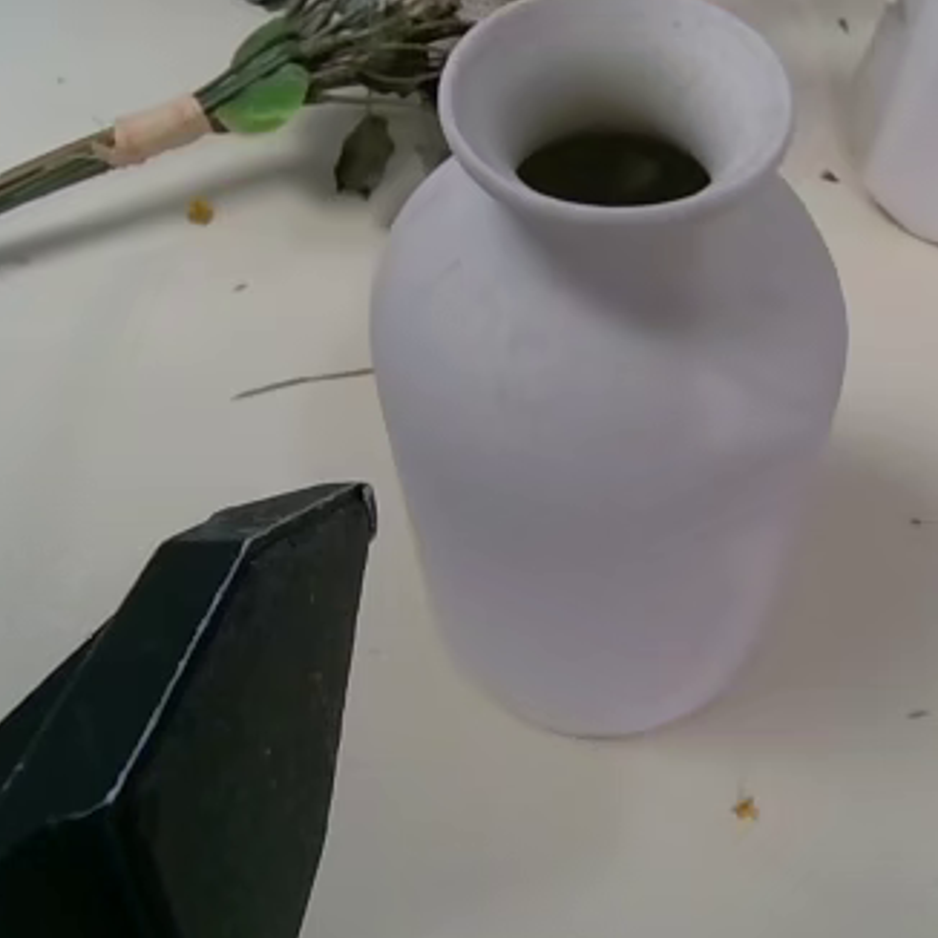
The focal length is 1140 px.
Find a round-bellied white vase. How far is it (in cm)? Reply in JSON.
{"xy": [608, 381], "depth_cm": 17.0}
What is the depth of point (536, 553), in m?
0.191
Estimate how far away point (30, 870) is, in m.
0.057
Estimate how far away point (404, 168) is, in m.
0.339
